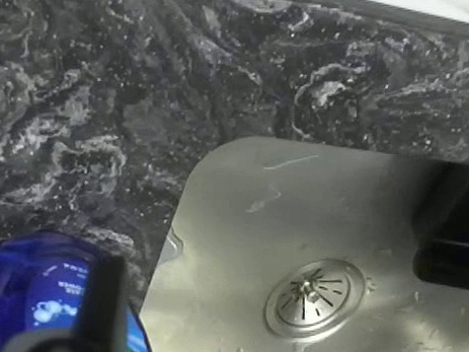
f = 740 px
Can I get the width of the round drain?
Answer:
Roughly 4.4 inches.
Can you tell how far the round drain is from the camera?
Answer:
Roughly 31.7 inches.
